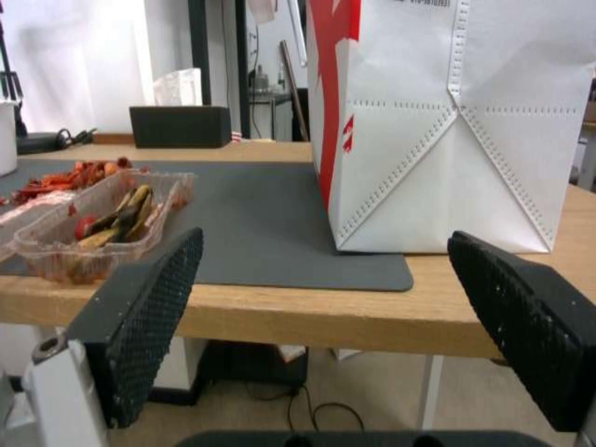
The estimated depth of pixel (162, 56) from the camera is 35 in.
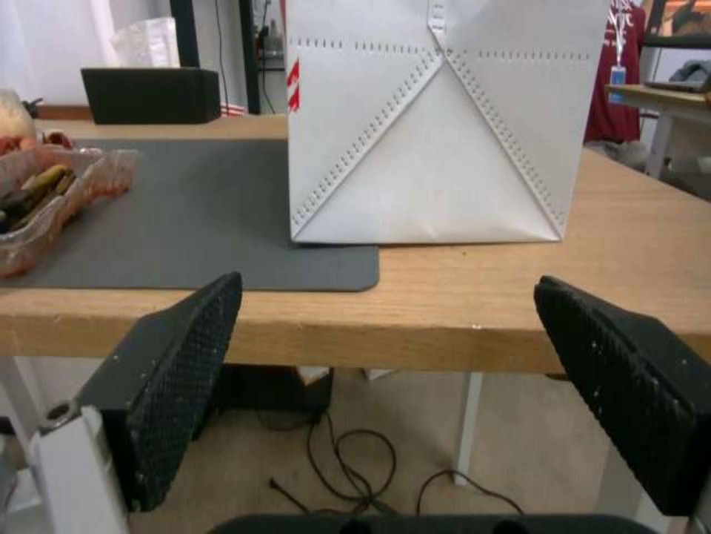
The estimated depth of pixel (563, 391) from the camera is 51 in.
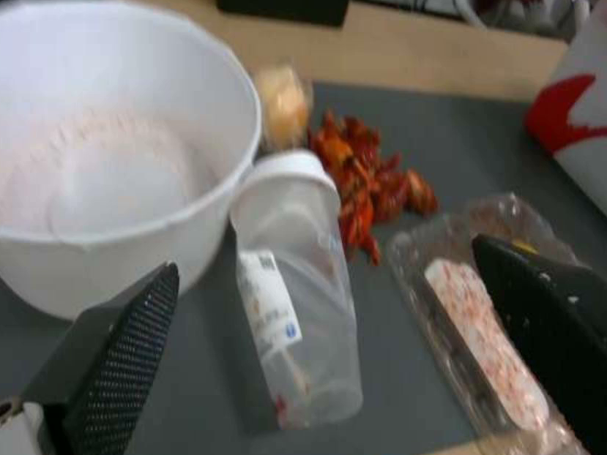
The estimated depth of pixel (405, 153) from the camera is 18 in.
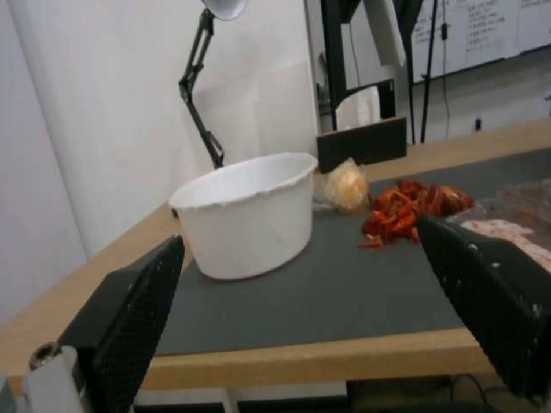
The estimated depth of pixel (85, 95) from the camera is 36 in.
